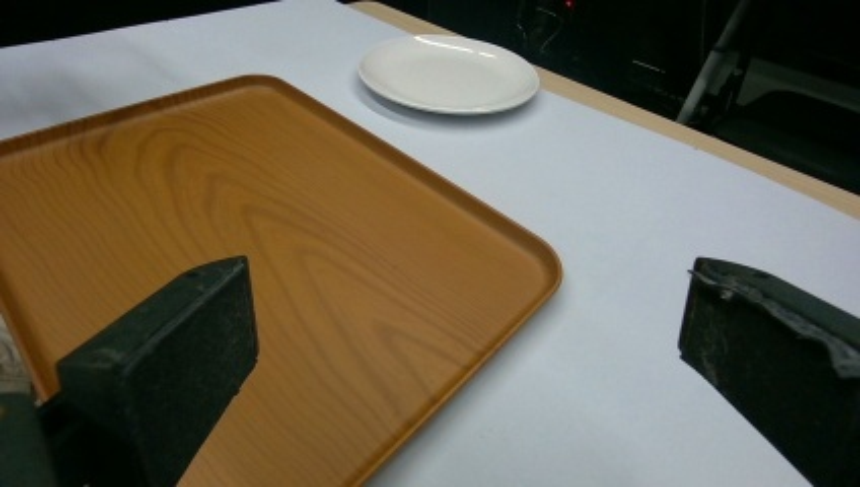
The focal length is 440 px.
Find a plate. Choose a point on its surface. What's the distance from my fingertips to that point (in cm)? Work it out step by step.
Where the fingertips would meet: at (464, 268), depth ≈ 11.2 cm
Plate: at (449, 72), depth ≈ 51.1 cm
Forward = object depth - fingertip depth = 51.1 - 11.2 = 39.9 cm
Right of the fingertips ≈ 1.4 cm
Down from the fingertips ≈ -20.5 cm
Total distance = sqrt(forward^2 + right^2 + down^2) = sqrt(39.9^2 + 1.4^2 + (-20.5)^2) = 44.9 cm
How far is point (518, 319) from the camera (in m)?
0.27
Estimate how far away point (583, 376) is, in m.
0.24
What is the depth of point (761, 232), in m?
0.35
